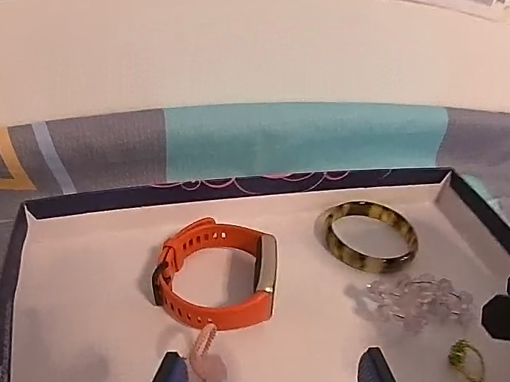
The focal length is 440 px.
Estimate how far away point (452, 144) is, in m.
0.391
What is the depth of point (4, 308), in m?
0.174
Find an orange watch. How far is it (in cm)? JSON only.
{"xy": [204, 235], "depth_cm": 24.7}
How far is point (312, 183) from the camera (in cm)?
28.1
